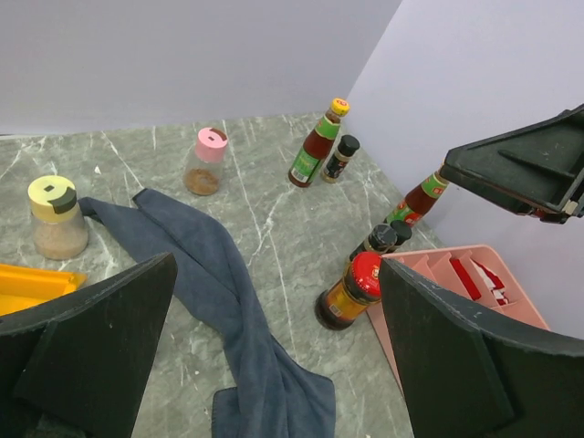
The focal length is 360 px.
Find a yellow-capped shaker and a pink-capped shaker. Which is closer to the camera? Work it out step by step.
Yellow-capped shaker: pixel (57, 219), depth ≈ 41.3 cm
Pink-capped shaker: pixel (203, 162), depth ≈ 56.9 cm
Depths: 41.3 < 56.9
Closer: yellow-capped shaker
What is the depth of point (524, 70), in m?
0.623
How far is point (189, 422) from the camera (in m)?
0.411
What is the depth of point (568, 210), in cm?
24.2
